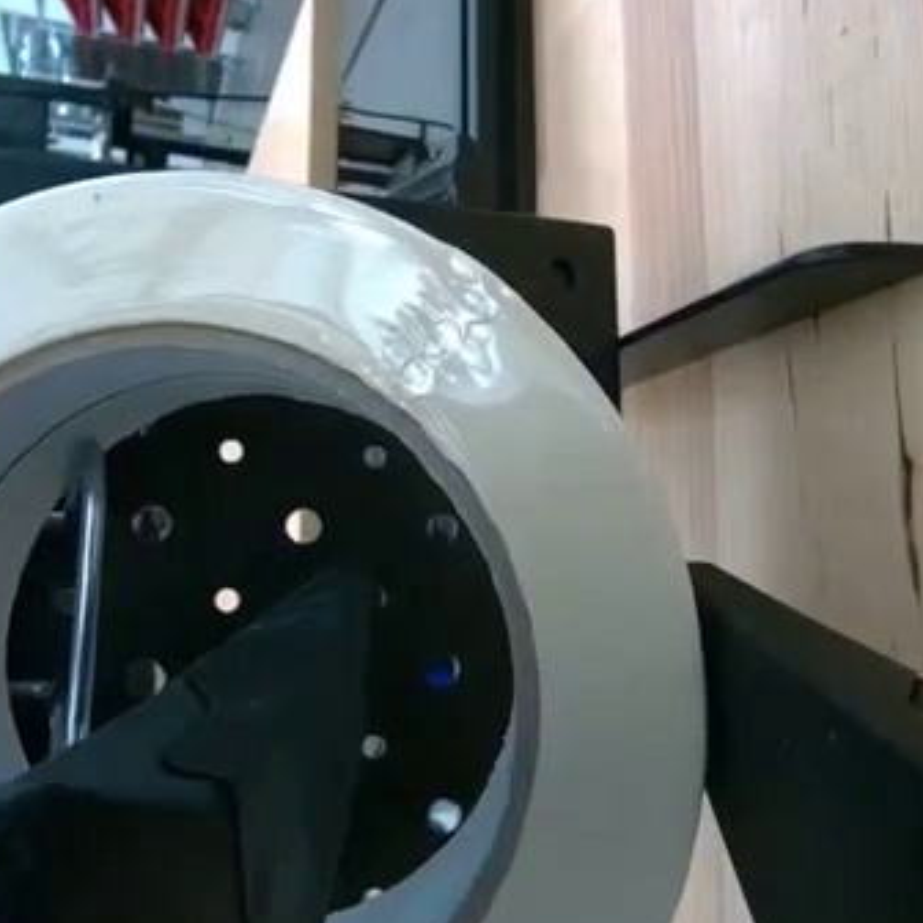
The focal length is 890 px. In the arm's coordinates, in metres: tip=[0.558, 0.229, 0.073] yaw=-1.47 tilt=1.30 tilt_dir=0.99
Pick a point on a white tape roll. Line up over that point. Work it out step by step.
White tape roll: pixel (586, 501)
Going straight down, the gripper lands at: (537, 606)
Error right in the image ≈ 0.028 m
Error up in the image ≈ 0.006 m
Image right, in the arm's axes = (cos(yaw), sin(yaw)) = (cos(-1.47), sin(-1.47)) = (0.101, -0.995)
Image up, in the arm's axes = (-sin(yaw), cos(yaw)) = (0.995, 0.101)
Move = error right × image right + error up × image up = 0.028 × (0.101, -0.995) + 0.006 × (0.995, 0.101) = (0.009, -0.027) m
New position = tip + move = (0.558, 0.229) + (0.009, -0.027) = (0.567, 0.202) m
Distance to move = √(0.009² + (-0.027)²) = 0.028 m
Lined up to begin with (within 0.02 m)? 0.028 ≥ 0.02, so no
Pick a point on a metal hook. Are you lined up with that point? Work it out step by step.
Metal hook: pixel (83, 611)
Going straight down, the gripper lands at: (537, 606)
Error right in the image ≈ -0.039 m
Error up in the image ≈ 0.002 m
Image right, in the arm's axes = (cos(yaw), sin(yaw)) = (cos(-1.47), sin(-1.47)) = (0.101, -0.995)
Image up, in the arm's axes = (-sin(yaw), cos(yaw)) = (0.995, 0.101)
Move = error right × image right + error up × image up = -0.039 × (0.101, -0.995) + 0.002 × (0.995, 0.101) = (-0.002, 0.039) m
New position = tip + move = (0.558, 0.229) + (-0.002, 0.039) = (0.556, 0.268) m
Distance to move = √((-0.002)² + 0.039²) = 0.039 m
Lined up (within 0.02 m)? 0.039 ≥ 0.02, so no
